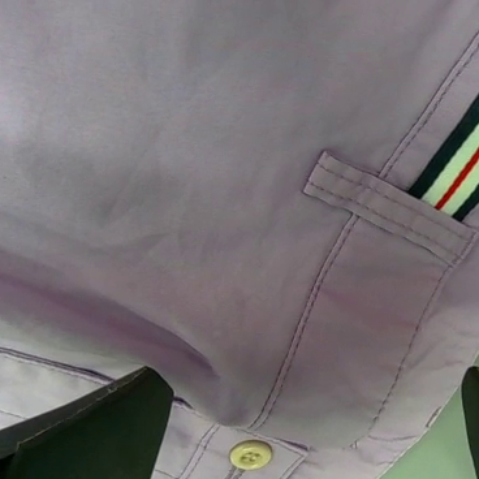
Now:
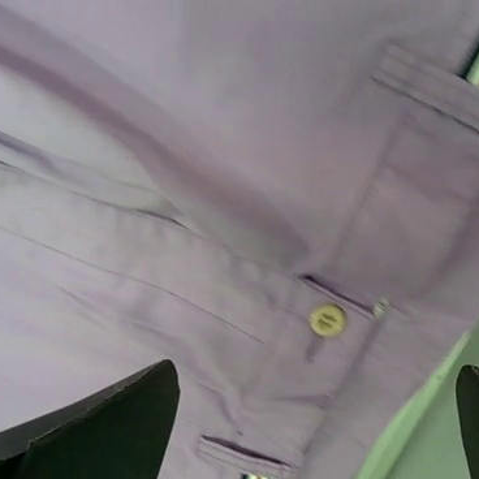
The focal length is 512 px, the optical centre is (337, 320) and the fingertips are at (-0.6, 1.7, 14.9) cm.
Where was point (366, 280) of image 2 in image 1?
[298, 424]
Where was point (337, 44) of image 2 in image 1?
[253, 151]
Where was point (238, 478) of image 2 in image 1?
out of view
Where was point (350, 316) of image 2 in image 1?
[278, 452]
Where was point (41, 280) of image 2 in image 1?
out of view
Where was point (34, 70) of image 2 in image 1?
out of view
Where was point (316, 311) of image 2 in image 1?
[238, 448]
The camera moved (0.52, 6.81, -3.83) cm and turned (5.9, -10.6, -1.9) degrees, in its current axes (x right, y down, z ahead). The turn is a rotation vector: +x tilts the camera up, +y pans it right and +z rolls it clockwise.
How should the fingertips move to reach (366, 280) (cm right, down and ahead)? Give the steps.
Match in image 1: (298, 424)
Lens distortion: small
With the camera's turn undone = (298, 424) rotated by (-5.9, 10.6, 1.9) degrees = (389, 481)
Shift in y = 481 - 280 = 201 px
Pixels from centre = 481 - 320 = 161 px
Depth = (focal length · move down - pixels from centre · move ahead) / shift = (512 · 6.81 - 161 · (-3.83)) / 201 = (3486.72 - (-616.63)) / 201 = 4103.35 / 201 = 20.4 cm
Right of the camera = (x - centre x) · depth / focal length = (366 - 337) · 20.4 / 512 = 1.2 cm
Down from the camera = (y - centre y) · depth / focal length = (280 - 320) · 20.4 / 512 = -1.6 cm
From the fingertips = (right, down, depth) - fingertips = (1.2, -1.6, 20.4) - (-0.6, 1.7, 14.9) = (1.8, -3.3, 5.5) cm
If I closed now, would that point be between the fingertips? no
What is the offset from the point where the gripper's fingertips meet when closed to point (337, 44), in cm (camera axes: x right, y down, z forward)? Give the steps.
Match in image 1: (253, 151)
Lens distortion: small
With the camera's turn undone = (253, 151) rotated by (-5.9, 10.6, 1.9) degrees = (354, 208)
Shift in y = 208 - 44 = 164 px
Pixels from centre = 208 - 320 = -112 px
Depth = (focal length · move down - pixels from centre · move ahead) / shift = (512 · 6.81 - (-112) · (-3.83)) / 164 = (3486.72 - 428.96) / 164 = 3057.76 / 164 = 18.6 cm
Right of the camera = (x - centre x) · depth / focal length = (337 - 337) · 18.6 / 512 = 0.0 cm
Down from the camera = (y - centre y) · depth / focal length = (44 - 320) · 18.6 / 512 = -10.0 cm
From the fingertips = (right, down, depth) - fingertips = (0.0, -10.0, 18.6) - (-0.6, 1.7, 14.9) = (0.6, -11.7, 3.7) cm
If I closed now, would that point be between the fingertips? no
